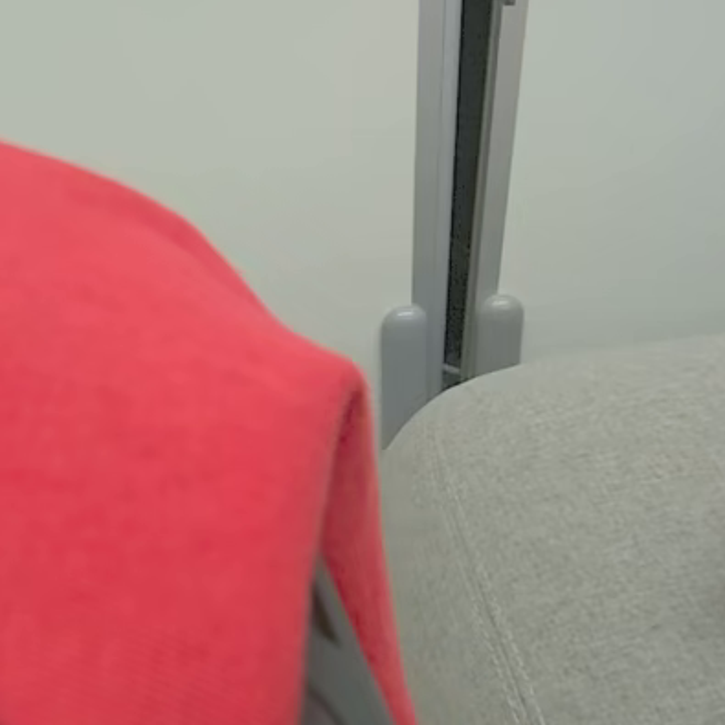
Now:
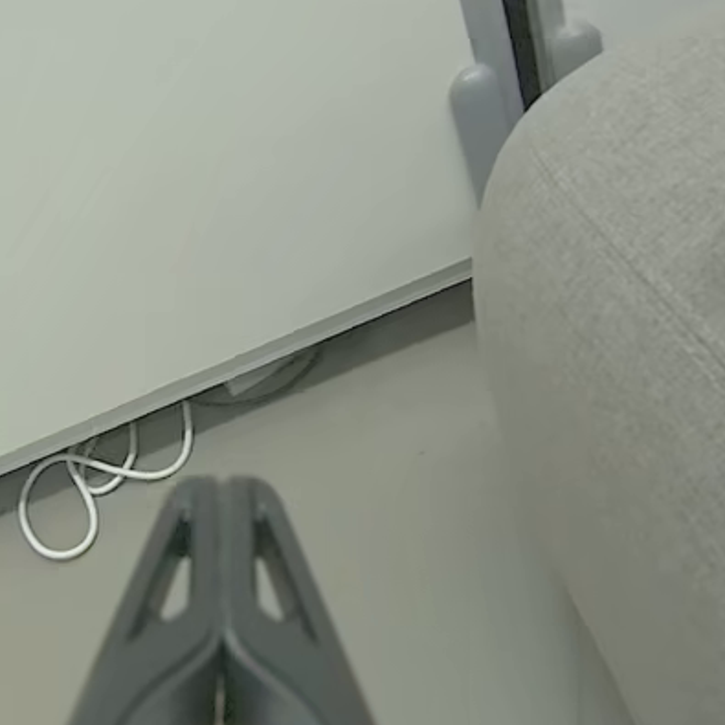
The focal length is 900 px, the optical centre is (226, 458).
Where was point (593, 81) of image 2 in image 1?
[500, 399]
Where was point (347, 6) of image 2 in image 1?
[315, 221]
